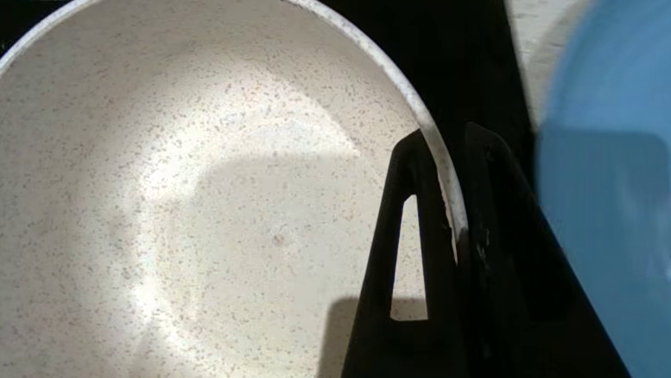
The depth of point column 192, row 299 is 18.4 cm.
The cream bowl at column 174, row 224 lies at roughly 18.7 cm from the camera.
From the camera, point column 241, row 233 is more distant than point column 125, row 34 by 2.6 cm.
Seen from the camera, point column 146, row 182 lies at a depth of 18.7 cm.
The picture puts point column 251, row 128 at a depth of 18.2 cm.
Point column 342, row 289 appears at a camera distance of 17.6 cm.
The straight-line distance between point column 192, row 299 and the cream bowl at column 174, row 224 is 2.5 cm.
